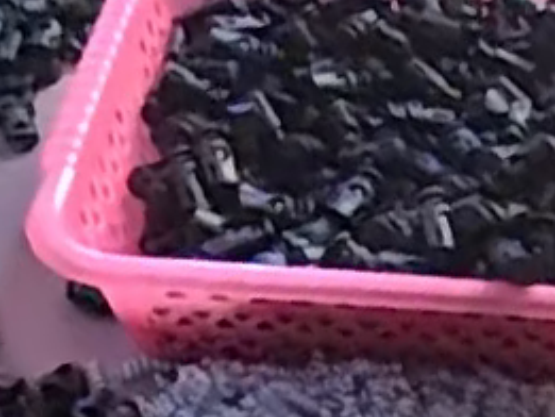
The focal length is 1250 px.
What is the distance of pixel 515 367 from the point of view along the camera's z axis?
0.452 metres

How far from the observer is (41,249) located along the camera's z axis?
1.416 feet

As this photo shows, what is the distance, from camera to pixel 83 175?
1.534 feet

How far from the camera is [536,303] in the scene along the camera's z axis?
0.401 meters

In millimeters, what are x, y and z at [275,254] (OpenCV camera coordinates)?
(0, 16, 451)

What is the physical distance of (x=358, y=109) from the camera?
0.506m

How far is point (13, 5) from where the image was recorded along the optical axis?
0.633m

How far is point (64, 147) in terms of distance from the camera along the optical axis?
0.464 meters

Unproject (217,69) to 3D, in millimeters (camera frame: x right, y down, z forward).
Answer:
(-23, -56, 517)

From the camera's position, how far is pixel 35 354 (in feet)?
1.593

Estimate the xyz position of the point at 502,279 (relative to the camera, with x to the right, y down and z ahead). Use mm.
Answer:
(74, 23, 406)

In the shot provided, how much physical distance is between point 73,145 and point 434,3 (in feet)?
0.570

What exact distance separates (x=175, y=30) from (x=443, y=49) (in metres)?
0.116

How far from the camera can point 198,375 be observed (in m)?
0.459
